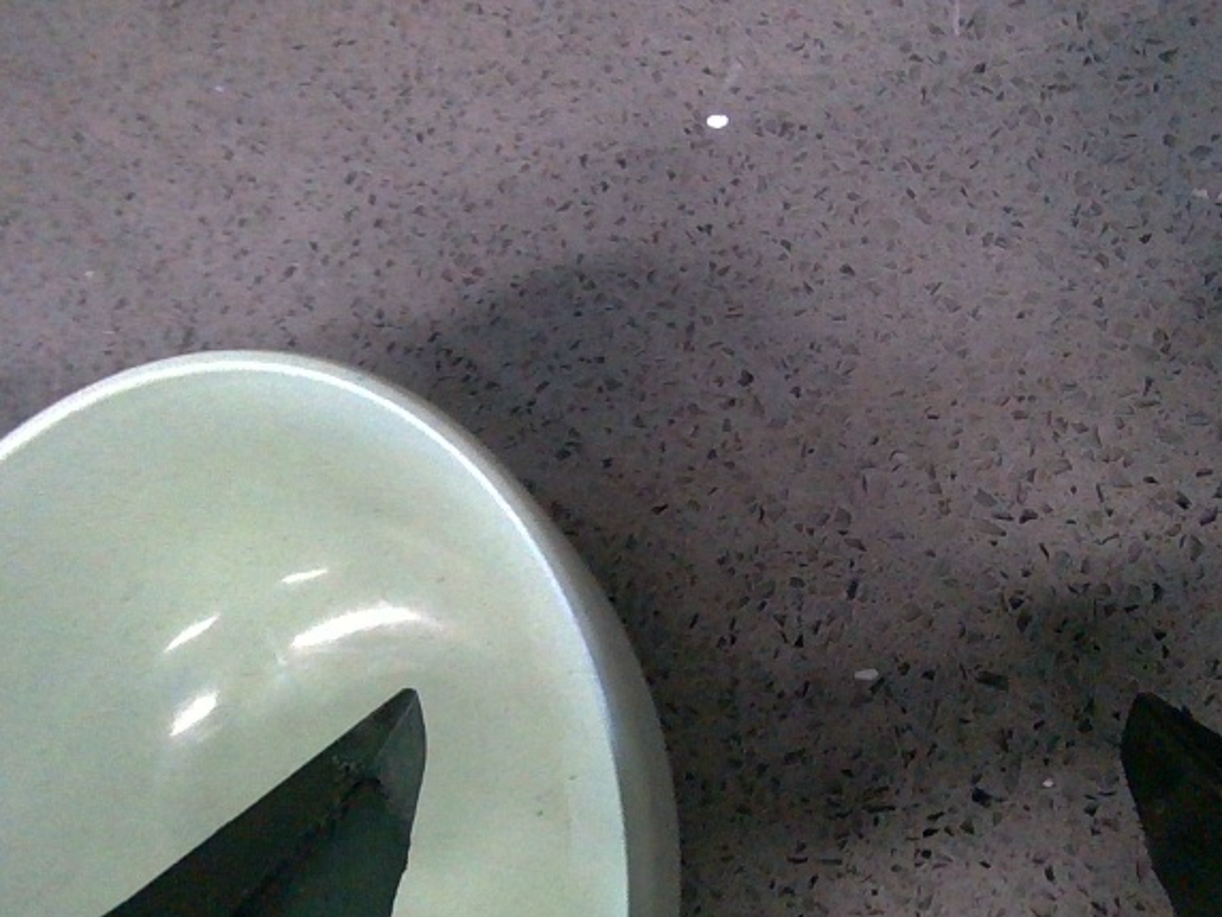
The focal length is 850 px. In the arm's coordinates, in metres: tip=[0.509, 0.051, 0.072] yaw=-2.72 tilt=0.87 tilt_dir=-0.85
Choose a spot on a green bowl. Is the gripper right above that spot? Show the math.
Green bowl: at (259, 644)
Spot straight below the gripper: (802, 729)
Error right in the image ≈ -0.094 m
Error up in the image ≈ 0.015 m
Image right, in the arm's axes = (cos(yaw), sin(yaw)) = (cos(-2.72), sin(-2.72)) = (-0.912, -0.409)
Image up, in the arm's axes = (-sin(yaw), cos(yaw)) = (0.409, -0.912)
Move = error right · image right + error up · image up = -0.094 · (-0.912, -0.409) + 0.015 · (0.409, -0.912) = (0.092, 0.025) m
New position = tip + move = (0.509, 0.051) + (0.092, 0.025) = (0.601, 0.076) m
Distance to move = √(0.092² + 0.025²) = 0.095 m
Lined up (within 0.02 m)? 0.095 ≥ 0.02, so no
